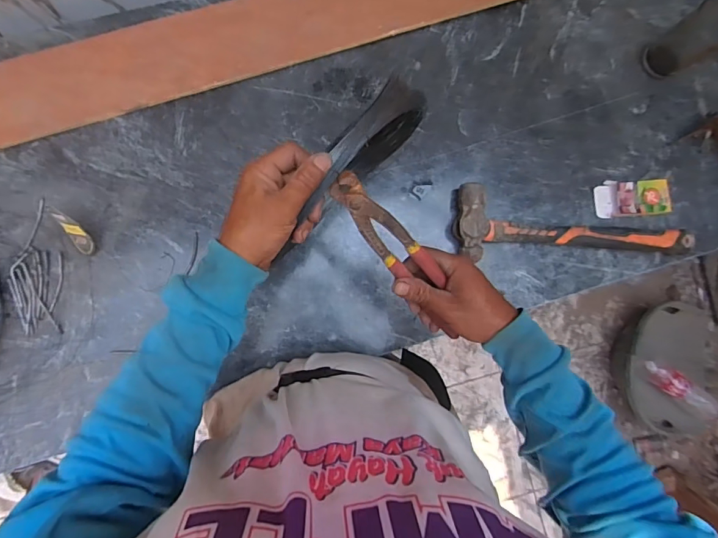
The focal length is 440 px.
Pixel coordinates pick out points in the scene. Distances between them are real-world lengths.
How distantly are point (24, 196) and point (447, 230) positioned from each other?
0.63 metres

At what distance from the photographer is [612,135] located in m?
0.72

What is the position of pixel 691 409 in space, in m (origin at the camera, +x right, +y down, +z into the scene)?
(1.053, 0.444, 1.513)

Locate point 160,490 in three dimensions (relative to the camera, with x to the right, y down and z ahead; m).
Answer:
(-0.162, 0.179, 0.355)

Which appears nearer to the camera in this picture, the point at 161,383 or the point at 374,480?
the point at 374,480

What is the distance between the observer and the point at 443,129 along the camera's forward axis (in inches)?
27.23

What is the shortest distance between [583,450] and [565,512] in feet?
0.22

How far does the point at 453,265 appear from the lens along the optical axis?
435 mm

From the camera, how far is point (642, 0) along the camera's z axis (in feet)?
2.40

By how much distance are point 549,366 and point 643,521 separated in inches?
5.17

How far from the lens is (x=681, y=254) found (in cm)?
70.8

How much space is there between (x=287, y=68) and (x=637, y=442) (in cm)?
160.9

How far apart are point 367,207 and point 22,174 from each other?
0.55 meters

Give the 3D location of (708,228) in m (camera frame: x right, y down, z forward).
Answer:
(0.551, -0.067, 0.739)

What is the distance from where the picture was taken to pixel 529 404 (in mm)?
429

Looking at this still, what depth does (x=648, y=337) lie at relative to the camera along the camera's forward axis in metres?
1.46

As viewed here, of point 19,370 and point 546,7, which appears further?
point 546,7

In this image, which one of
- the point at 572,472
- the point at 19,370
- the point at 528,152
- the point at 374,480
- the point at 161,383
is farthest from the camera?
the point at 528,152

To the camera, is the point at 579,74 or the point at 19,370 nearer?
the point at 19,370

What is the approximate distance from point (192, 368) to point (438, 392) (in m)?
0.29

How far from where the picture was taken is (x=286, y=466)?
30.7cm

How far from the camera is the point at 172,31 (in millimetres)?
634

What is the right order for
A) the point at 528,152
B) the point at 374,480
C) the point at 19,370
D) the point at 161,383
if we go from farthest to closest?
the point at 528,152
the point at 19,370
the point at 161,383
the point at 374,480
